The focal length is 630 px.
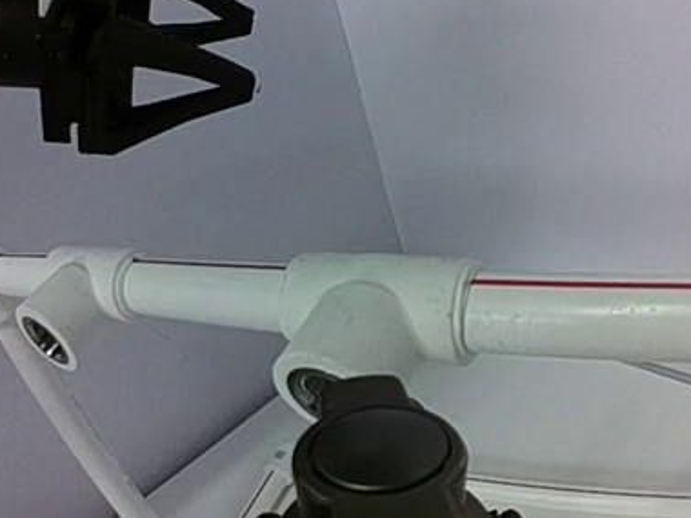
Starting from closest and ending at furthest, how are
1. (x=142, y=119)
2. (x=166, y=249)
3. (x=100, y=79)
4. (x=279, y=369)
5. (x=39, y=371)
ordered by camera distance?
(x=279, y=369) → (x=100, y=79) → (x=142, y=119) → (x=39, y=371) → (x=166, y=249)

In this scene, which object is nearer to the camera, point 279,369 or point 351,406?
point 351,406

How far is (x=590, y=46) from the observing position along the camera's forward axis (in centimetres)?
51.3

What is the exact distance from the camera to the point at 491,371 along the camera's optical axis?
712 mm

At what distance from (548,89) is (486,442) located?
0.365m

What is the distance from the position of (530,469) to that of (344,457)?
1.851 feet

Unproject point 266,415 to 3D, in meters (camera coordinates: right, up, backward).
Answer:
(-0.098, -0.192, -0.750)

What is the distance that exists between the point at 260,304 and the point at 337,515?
0.501ft

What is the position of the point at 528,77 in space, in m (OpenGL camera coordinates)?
(0.180, 0.180, -0.582)

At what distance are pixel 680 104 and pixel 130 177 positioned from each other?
1.725ft

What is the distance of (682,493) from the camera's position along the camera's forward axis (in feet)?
1.599

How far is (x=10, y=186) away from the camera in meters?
0.524

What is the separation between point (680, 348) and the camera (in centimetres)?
15.4

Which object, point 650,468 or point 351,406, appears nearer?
point 351,406

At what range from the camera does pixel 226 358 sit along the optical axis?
0.731 metres

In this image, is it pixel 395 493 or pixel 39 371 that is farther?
pixel 39 371

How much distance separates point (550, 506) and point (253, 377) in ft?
1.282

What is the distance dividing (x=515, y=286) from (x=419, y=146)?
0.599 meters

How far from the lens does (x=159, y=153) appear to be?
0.619 meters

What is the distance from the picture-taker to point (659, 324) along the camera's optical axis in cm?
15.5

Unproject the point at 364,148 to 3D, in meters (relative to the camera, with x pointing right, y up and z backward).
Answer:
(0.024, 0.145, -0.808)

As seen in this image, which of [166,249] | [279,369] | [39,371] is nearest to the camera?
[279,369]

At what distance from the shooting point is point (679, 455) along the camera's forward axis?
0.527 meters
